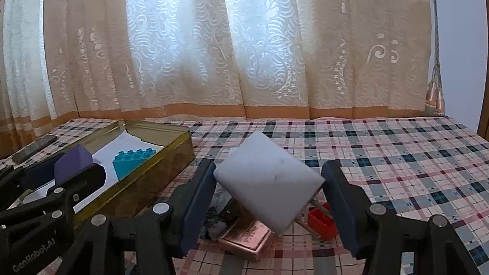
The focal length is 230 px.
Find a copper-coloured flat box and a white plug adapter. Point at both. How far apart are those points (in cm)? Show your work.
Copper-coloured flat box: pixel (245, 237), depth ≈ 18.1 cm
White plug adapter: pixel (265, 183), depth ≈ 10.2 cm
Offset in the image plane ≈ 8.7 cm
Depth offset = 18.1 - 10.2 = 7.9 cm
Total distance = √(offset in the image plane² + depth offset²) = √(8.7² + 7.9²) = 11.8 cm
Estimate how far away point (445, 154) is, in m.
0.302
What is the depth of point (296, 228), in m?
0.210
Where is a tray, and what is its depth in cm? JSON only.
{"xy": [155, 168], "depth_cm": 26.2}
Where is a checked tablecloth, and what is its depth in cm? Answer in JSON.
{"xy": [429, 165], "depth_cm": 28.4}
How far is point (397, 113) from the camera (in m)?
0.486
